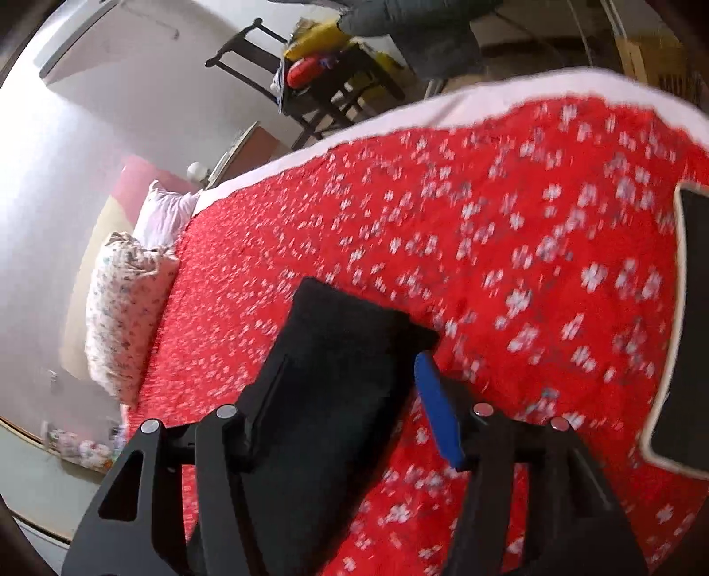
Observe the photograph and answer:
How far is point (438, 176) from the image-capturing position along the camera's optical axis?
0.21m

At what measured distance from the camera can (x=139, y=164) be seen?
116.3 centimetres

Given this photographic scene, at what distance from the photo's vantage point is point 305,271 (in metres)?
0.29

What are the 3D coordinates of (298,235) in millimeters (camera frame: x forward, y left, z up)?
(330, 71, 66)

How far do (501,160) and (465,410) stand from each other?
0.582 feet

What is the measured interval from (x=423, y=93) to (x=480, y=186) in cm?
128.7

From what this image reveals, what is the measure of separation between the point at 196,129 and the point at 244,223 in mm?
1534

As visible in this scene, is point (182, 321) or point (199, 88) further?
point (199, 88)

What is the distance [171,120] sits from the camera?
1.25 metres

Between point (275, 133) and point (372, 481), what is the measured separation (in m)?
2.08

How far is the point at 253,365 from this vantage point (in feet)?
0.97

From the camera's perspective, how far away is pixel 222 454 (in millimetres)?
57

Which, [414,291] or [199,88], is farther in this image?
[199,88]

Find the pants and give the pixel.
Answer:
(337,355)

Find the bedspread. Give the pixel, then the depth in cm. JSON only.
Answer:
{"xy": [510, 248], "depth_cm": 14.2}

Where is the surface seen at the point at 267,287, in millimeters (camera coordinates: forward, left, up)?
(339, 113, 2)

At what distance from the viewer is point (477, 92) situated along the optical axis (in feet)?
0.72

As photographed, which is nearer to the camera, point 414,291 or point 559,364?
point 559,364

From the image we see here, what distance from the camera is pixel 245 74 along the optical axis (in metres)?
1.15
